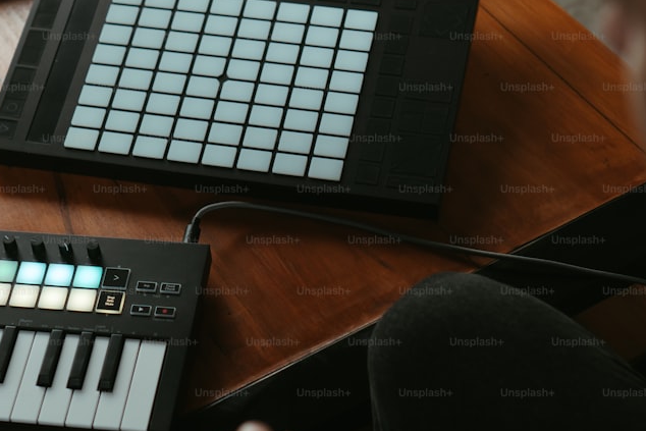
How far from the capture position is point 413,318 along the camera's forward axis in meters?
0.85

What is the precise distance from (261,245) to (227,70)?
7.1 inches

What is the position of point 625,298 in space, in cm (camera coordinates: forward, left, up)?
(139, -45, -12)

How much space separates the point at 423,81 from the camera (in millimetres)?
905

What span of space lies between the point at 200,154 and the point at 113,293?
16 centimetres

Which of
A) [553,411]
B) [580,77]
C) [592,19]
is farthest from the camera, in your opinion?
[592,19]

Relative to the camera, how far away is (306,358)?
0.84 meters

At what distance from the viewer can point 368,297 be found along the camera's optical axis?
87cm

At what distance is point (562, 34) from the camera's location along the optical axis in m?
1.01

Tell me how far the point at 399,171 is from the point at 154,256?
0.80 feet

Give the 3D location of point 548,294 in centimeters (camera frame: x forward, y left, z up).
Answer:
(93, -22, -8)

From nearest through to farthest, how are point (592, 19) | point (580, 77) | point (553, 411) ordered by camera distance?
1. point (553, 411)
2. point (580, 77)
3. point (592, 19)

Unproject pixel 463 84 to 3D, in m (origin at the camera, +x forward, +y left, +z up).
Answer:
(0.92, -0.14, 0.13)

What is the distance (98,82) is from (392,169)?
31 cm

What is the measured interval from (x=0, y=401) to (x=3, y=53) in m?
0.42

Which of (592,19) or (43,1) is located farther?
(592,19)

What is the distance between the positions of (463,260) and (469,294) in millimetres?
37

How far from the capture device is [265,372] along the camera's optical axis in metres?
0.83

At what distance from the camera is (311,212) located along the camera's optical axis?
90 centimetres

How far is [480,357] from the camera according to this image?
863 mm

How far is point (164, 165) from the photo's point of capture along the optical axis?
89 cm

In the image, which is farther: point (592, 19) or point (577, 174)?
point (592, 19)
